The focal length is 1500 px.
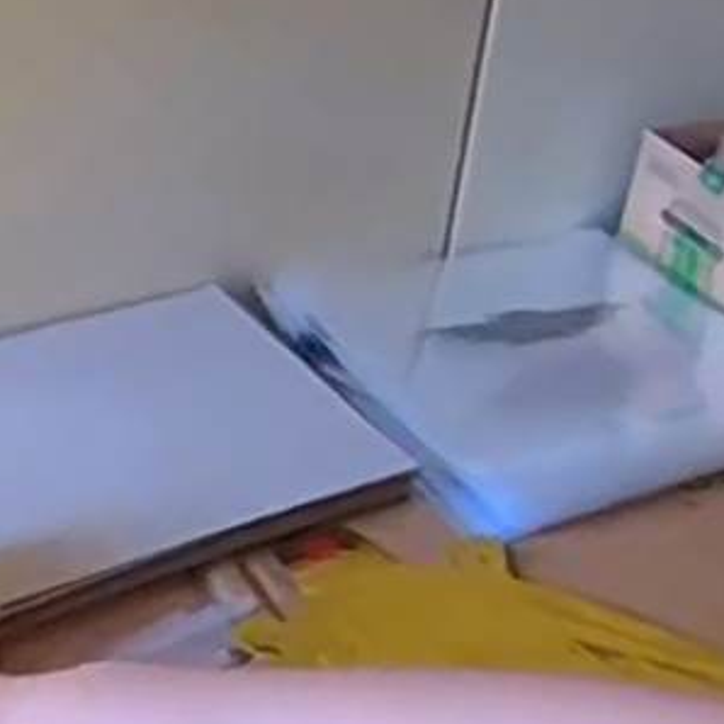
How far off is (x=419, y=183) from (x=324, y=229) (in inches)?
2.22

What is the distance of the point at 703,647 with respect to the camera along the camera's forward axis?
59.2cm

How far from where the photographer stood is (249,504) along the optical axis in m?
0.665

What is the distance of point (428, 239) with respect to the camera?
2.734 ft

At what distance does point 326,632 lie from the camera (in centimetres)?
56.9

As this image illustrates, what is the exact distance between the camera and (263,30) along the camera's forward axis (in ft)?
2.435

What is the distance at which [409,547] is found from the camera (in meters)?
0.625

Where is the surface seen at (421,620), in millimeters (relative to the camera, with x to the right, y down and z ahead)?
(23, 101, 582)

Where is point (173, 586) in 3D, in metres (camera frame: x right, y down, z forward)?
(-0.074, 0.089, 0.583)

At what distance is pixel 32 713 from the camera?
0.399 metres

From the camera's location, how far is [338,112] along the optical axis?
0.784 m

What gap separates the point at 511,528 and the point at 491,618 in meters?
0.062

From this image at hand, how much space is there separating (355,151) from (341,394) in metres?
0.158

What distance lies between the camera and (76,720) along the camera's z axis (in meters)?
0.394

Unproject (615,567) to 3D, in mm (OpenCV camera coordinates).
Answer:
(106, 86, 630)
